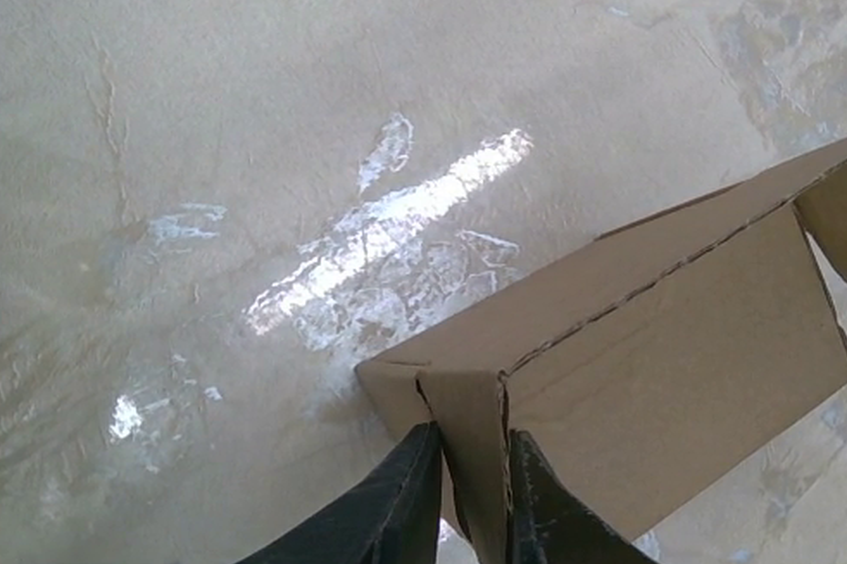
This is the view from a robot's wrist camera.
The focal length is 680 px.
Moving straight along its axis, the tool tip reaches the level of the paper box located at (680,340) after 25 mm.
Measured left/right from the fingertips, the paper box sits 49 mm to the right.
